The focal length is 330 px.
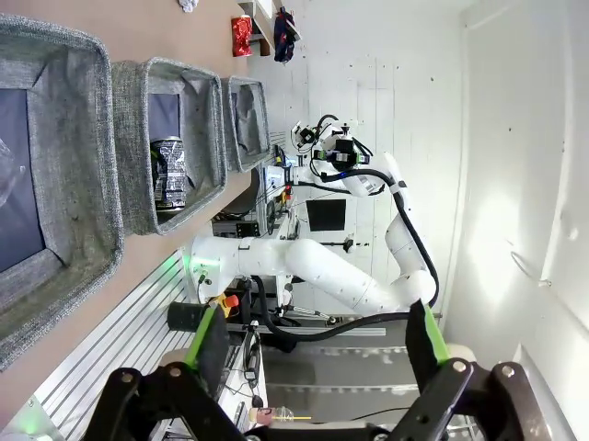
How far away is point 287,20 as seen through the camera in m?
2.42

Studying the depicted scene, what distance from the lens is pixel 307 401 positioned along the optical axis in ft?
9.60

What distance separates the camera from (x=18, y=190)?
0.23 meters

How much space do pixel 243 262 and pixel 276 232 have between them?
1311mm

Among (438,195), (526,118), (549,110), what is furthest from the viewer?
(438,195)

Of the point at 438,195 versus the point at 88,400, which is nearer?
the point at 88,400

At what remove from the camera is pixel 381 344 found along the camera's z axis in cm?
352.5

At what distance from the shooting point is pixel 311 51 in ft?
10.93

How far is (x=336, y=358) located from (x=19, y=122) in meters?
3.57

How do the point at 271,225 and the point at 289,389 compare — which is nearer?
the point at 271,225

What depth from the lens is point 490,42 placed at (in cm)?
245.0

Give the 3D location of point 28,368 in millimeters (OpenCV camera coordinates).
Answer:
(-267, 142, 228)

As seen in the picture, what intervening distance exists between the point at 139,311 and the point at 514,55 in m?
3.02

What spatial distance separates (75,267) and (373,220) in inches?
141.01

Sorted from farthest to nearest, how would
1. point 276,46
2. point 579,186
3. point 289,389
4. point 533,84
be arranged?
point 289,389, point 276,46, point 533,84, point 579,186

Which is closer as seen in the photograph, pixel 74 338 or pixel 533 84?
pixel 74 338

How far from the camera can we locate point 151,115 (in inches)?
18.43

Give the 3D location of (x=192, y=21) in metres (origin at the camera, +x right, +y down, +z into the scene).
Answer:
(-0.220, -0.425, 0.580)

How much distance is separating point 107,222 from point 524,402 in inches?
13.19

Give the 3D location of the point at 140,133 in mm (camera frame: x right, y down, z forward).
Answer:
(-175, -101, 331)

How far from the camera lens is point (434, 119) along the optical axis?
334.7 cm

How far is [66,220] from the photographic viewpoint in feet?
0.94

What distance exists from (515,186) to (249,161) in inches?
93.78
